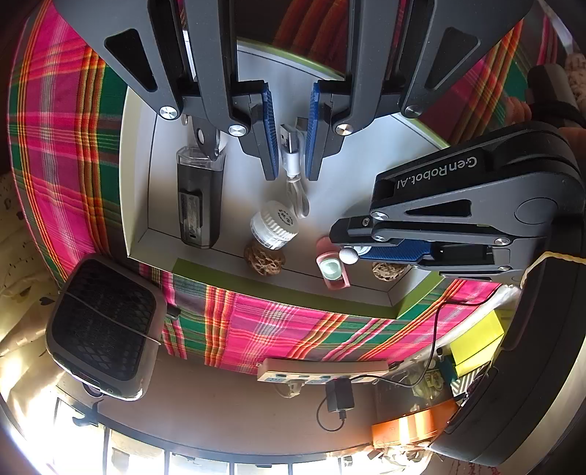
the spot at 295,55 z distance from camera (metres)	0.068
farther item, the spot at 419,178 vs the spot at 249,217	spot at 249,217
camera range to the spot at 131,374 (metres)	0.123
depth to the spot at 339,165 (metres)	0.134
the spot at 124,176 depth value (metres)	0.097
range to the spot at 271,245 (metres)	0.138
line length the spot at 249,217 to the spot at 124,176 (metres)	0.088
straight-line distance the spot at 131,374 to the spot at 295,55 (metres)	0.242
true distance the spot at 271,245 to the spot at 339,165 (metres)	0.065
